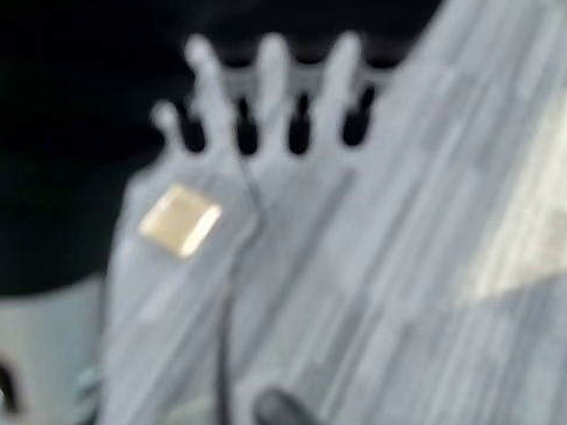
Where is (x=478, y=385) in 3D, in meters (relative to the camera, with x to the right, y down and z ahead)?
(0.271, 0.242, 0.526)

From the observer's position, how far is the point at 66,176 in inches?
2.85

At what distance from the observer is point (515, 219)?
0.621 m

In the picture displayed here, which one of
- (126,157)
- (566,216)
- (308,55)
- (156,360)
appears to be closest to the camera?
(126,157)

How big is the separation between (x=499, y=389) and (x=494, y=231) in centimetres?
23.8

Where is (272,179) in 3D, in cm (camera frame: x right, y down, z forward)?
(-1.9, -6.0, 67.3)

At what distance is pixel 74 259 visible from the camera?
91 mm

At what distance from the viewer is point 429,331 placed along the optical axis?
21.90 inches

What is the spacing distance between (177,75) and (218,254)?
1.849 ft

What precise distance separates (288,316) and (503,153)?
479mm

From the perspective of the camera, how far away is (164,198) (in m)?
0.667

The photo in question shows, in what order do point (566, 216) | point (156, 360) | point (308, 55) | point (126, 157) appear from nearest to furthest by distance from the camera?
point (126, 157)
point (308, 55)
point (156, 360)
point (566, 216)

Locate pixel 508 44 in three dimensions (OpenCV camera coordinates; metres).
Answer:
(0.465, -0.348, 0.771)

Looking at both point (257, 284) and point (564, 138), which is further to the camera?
point (564, 138)

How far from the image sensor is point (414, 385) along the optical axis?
52.8 cm

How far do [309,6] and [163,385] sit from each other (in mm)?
573

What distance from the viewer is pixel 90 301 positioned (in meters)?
0.125

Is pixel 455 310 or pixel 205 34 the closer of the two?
pixel 205 34

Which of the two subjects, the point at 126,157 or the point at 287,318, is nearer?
the point at 126,157

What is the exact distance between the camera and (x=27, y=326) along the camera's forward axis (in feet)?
0.310

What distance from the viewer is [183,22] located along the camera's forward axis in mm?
65

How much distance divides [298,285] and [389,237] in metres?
0.171

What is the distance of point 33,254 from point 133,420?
1.771ft
